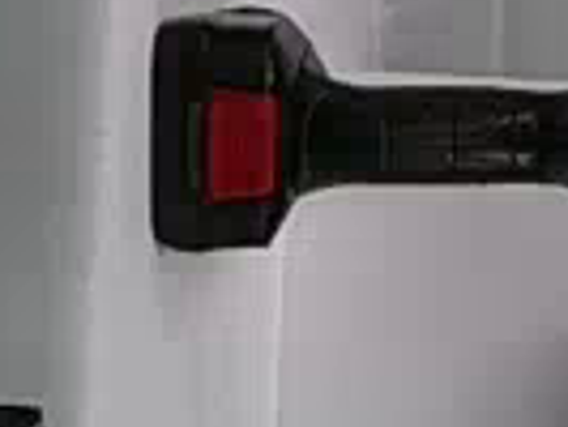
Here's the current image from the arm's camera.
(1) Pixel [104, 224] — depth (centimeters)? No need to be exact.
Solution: 23 centimeters
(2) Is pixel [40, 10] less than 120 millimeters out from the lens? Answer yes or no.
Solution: no
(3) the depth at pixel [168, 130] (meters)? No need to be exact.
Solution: 0.25 meters
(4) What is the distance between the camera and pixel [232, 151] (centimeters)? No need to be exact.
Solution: 25 centimeters
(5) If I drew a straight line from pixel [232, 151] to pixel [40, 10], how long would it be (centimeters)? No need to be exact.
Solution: 6 centimeters
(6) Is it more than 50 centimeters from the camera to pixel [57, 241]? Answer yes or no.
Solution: no
